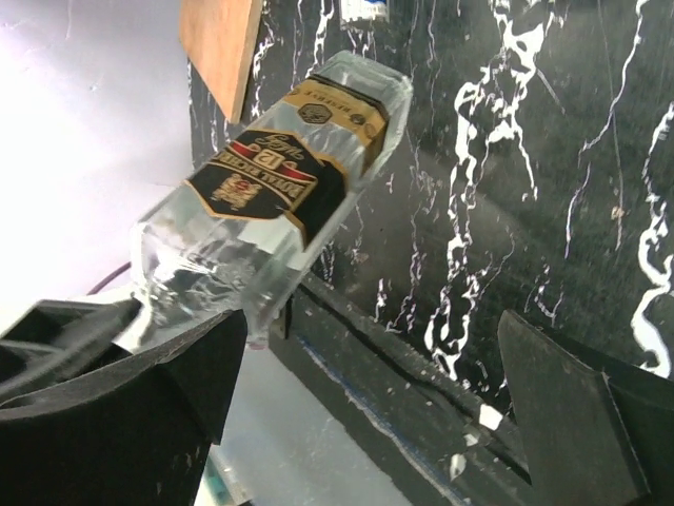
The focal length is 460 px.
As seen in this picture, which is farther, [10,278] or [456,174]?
[10,278]

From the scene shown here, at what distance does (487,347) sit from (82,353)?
245 millimetres

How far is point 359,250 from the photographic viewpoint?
0.428 metres

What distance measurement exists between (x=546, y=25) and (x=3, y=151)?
0.746 m

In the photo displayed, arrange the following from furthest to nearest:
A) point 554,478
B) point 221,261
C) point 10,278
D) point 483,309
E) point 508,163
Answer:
point 10,278
point 483,309
point 508,163
point 221,261
point 554,478

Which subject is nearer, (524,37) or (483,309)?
(524,37)

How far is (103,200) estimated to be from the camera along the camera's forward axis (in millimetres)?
794

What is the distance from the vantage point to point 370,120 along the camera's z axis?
278 millimetres

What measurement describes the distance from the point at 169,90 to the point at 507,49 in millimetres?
649

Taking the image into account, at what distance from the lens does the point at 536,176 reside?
0.263 metres

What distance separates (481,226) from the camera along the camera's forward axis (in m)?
0.303

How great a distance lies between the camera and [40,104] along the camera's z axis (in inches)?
27.38

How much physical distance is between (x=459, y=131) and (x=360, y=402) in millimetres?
294

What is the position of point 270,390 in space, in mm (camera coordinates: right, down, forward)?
(-95, 200, 673)

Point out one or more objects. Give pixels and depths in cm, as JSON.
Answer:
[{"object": "dark rail", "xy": [394, 368], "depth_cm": 41.6}, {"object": "wooden board", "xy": [220, 37], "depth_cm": 58.0}, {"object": "black-and-gold label", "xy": [257, 179], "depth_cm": 23.6}, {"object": "bright white wall", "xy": [45, 137], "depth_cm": 71.4}]

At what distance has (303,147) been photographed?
25.7 centimetres

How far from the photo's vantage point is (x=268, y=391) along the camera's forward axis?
2.245 feet

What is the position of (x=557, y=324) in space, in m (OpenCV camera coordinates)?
(0.135, 0.043, 0.266)
